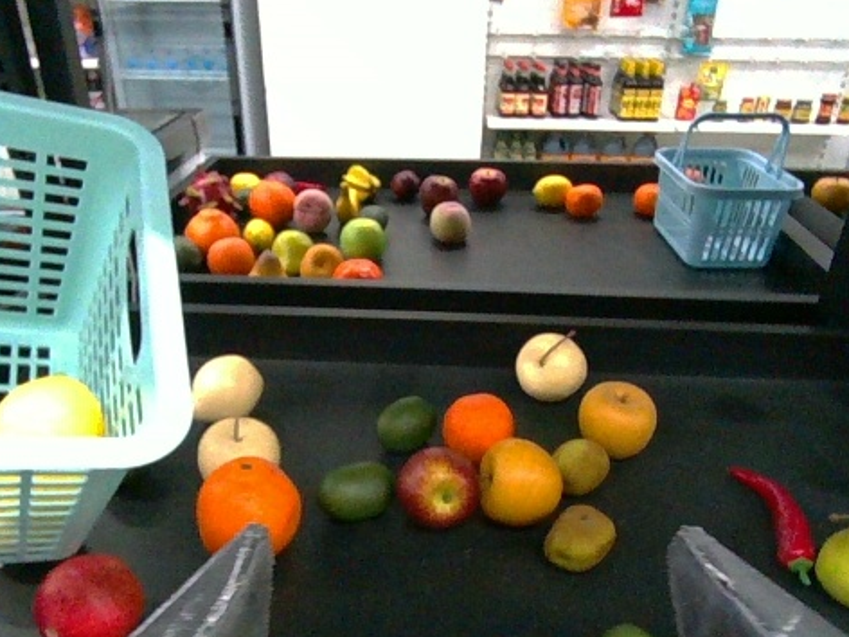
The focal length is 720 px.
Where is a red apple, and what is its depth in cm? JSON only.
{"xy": [439, 486], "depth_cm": 67.5}
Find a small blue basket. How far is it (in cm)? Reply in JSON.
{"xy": [723, 206], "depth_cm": 131.4}
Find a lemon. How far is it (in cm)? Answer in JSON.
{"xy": [47, 412], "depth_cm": 43.4}
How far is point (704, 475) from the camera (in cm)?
77.6
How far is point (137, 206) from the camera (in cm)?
47.3
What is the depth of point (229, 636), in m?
0.082
